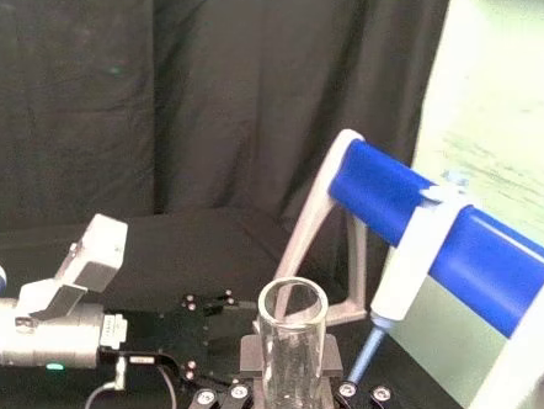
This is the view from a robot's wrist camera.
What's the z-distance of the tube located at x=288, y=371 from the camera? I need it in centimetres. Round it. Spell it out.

Sixteen centimetres

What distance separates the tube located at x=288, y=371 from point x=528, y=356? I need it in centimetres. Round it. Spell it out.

Twenty-six centimetres

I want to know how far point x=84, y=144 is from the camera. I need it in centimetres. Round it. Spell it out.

Seventy-five centimetres

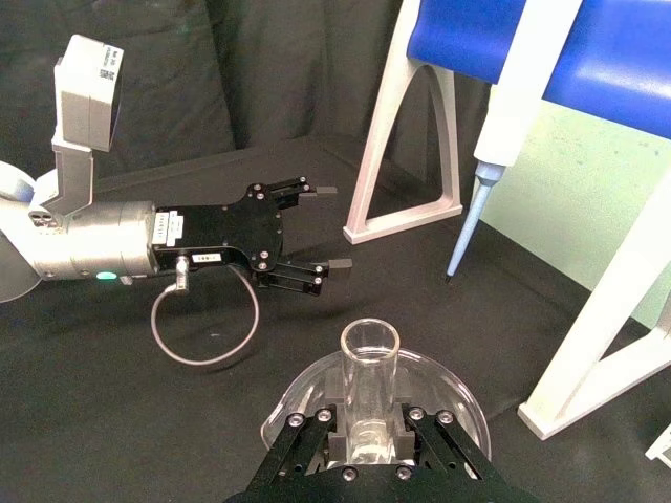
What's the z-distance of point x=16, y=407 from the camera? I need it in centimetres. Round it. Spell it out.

Thirty-three centimetres

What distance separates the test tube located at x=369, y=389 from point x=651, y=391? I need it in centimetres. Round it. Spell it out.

Thirty-one centimetres

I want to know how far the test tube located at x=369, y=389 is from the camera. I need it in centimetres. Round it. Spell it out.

Fourteen centimetres

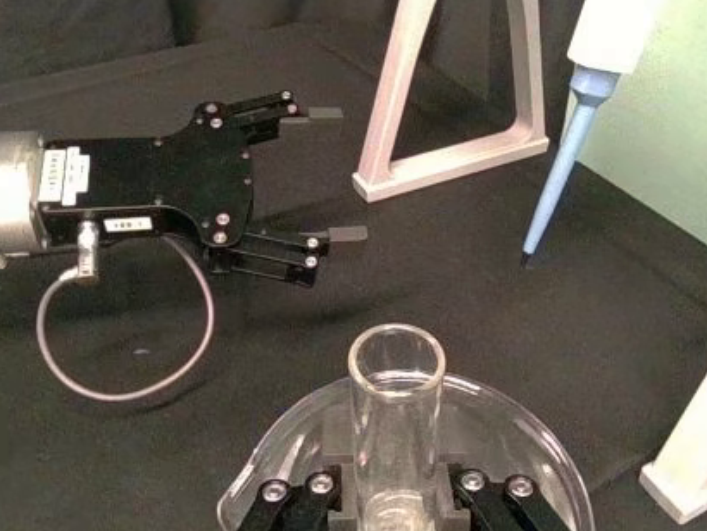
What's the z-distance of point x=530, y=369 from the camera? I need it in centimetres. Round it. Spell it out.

Thirty-eight centimetres

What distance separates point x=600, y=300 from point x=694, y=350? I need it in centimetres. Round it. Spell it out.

Six centimetres

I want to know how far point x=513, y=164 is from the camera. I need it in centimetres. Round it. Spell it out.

Fifty-four centimetres

